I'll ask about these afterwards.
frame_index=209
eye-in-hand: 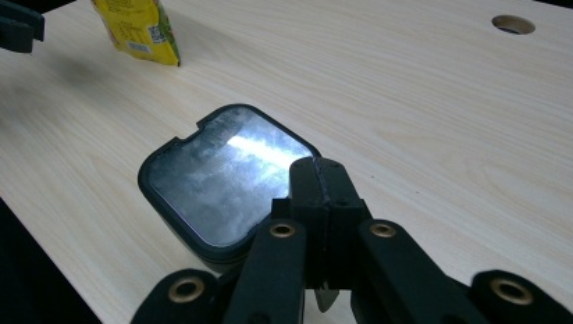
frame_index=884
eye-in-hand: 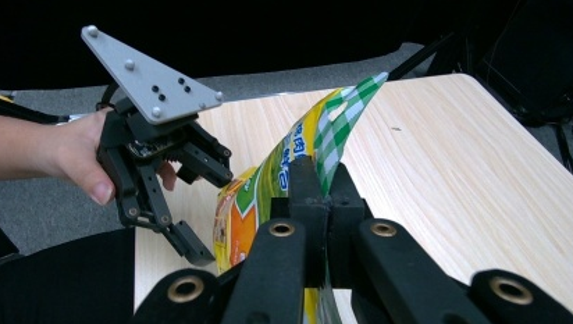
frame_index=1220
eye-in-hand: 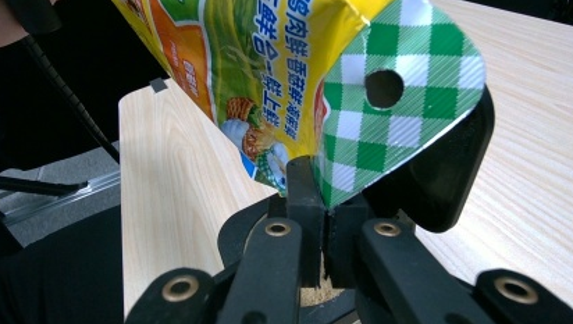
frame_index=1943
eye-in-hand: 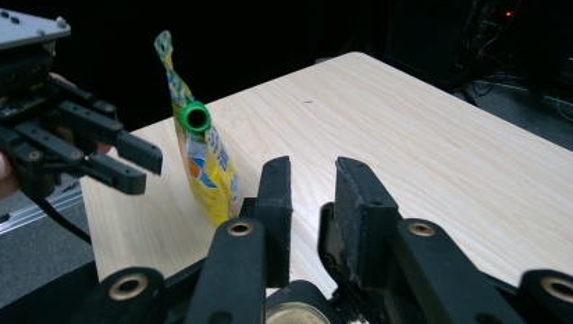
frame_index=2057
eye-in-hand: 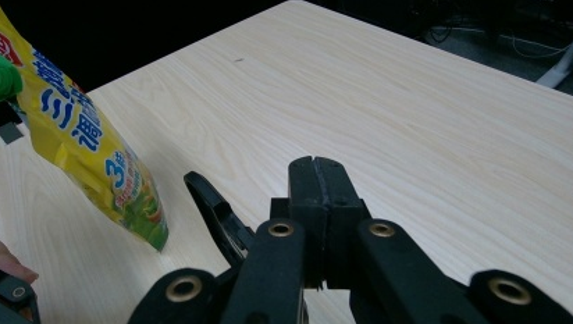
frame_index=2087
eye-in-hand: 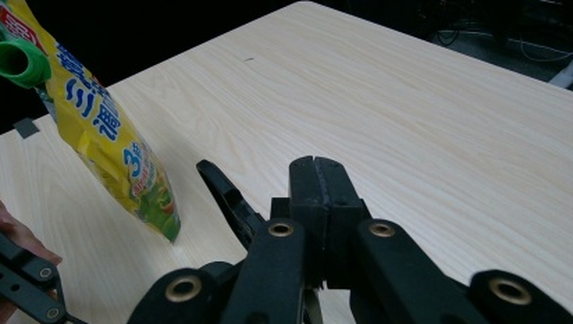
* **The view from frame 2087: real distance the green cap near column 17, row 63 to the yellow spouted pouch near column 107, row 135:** 6.8cm
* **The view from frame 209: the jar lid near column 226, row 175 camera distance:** 14.1cm
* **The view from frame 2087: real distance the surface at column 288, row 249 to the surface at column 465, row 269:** 23.3cm
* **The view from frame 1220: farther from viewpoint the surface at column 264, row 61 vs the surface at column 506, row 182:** the surface at column 506, row 182
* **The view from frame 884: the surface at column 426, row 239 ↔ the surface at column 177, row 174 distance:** 29.1cm
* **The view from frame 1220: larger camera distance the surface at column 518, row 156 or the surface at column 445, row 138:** the surface at column 518, row 156
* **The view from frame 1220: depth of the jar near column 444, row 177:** 10.6cm
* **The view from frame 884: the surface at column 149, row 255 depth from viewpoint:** 32.7cm
